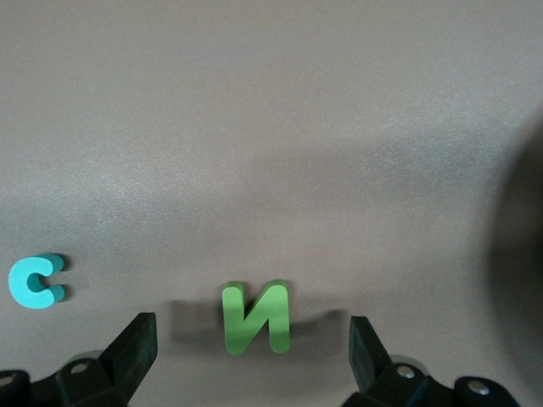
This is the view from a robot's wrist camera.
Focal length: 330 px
Input: Quick one: depth of the point at [193, 266]? In cm, please. A rough figure will do. Tell me briefly.
Output: Maybe 15 centimetres.
Input: I want to know how far the point at [235, 52] is from the camera. In cm, please. A rough figure will do. Answer in a sentence.
Output: It's roughly 15 centimetres from the lens.
Input: How far does the point at [168, 220] lie from the point of view of this shot? In cm, please. A rough figure will do. Tell me briefly.
Output: 15 centimetres from the camera.
Input: The point at [360, 139]: how much farther than the point at [372, 342]? In cm, please. A rough figure will do. Tell me briefly.
Output: 2 centimetres more distance.
